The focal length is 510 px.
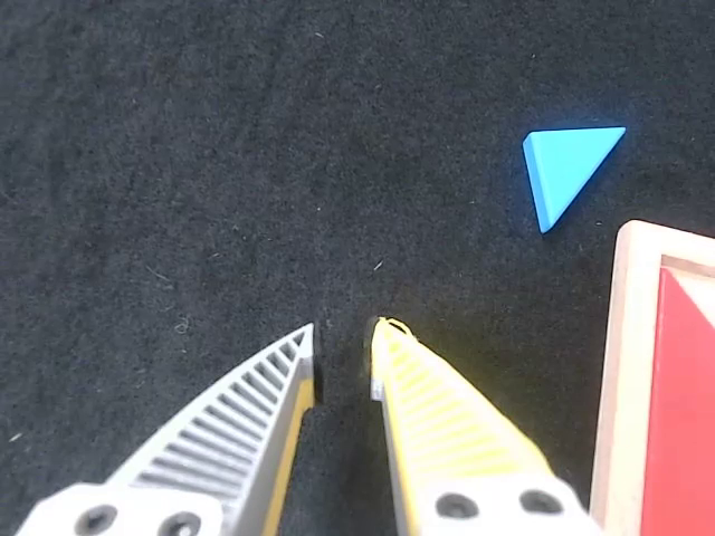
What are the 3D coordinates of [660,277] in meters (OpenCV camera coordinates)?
(0.097, 0.005, 0.158)

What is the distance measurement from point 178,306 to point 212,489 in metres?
0.085

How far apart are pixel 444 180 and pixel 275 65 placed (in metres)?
0.074

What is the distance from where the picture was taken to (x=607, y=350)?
0.513 ft

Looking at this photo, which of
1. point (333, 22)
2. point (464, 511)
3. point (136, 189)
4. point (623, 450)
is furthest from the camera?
point (333, 22)

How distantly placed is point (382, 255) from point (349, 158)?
3.6 centimetres

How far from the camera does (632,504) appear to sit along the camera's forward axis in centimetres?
13.8

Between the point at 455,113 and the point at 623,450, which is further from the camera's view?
the point at 455,113

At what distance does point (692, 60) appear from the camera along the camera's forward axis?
0.189 metres

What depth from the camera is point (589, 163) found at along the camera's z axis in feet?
0.539

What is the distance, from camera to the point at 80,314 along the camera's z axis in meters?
0.156

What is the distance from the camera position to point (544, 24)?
7.56 inches

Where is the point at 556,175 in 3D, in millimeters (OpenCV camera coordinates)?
(67, -27, 163)

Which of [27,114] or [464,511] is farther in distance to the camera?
[27,114]

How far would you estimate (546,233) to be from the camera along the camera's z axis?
0.549ft

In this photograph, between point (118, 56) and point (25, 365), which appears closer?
point (25, 365)

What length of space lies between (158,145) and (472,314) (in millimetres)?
118

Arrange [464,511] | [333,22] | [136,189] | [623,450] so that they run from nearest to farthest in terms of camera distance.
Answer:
[464,511] < [623,450] < [136,189] < [333,22]

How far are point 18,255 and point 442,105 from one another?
0.488 feet

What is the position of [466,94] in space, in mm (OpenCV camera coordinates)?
(43, -60, 182)

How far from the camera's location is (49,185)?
6.59 inches

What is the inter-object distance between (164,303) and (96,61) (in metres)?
0.093

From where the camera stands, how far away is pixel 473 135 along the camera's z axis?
0.177m
